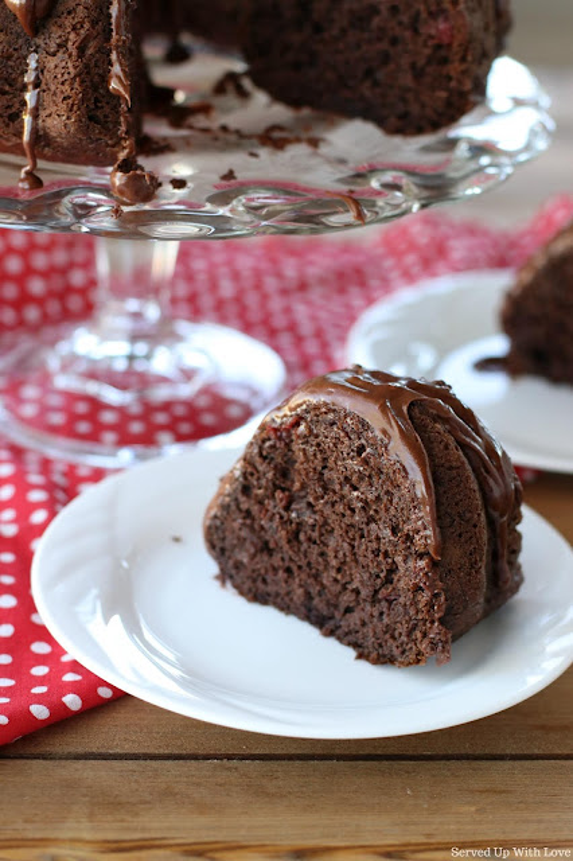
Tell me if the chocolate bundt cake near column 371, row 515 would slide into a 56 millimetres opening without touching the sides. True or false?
false
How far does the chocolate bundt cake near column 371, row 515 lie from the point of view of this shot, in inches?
22.4 inches
